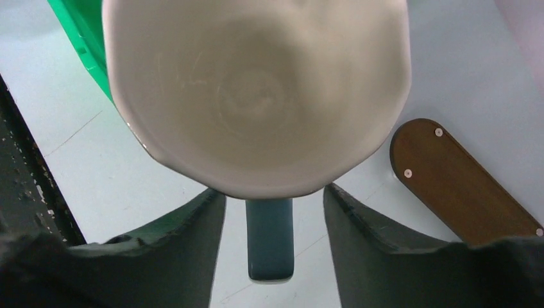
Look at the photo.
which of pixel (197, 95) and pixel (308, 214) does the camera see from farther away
pixel (308, 214)
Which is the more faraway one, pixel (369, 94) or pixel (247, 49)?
pixel (247, 49)
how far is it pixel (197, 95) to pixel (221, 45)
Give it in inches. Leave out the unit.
0.9
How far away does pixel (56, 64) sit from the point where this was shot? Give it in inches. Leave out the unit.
12.1
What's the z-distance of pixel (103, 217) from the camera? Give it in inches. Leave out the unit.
11.9
